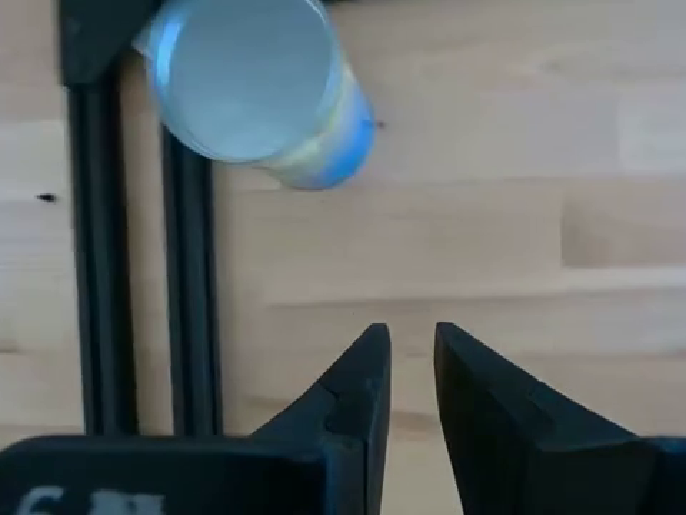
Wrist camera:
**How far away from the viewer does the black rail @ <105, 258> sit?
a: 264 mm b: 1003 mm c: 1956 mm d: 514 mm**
a

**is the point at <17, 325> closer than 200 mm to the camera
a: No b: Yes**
a

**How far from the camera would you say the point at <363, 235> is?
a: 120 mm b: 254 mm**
b

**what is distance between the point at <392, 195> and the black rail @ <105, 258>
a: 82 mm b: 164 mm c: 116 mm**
b

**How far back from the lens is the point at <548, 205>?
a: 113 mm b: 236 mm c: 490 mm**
b

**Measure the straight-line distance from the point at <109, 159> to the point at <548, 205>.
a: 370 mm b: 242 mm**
b

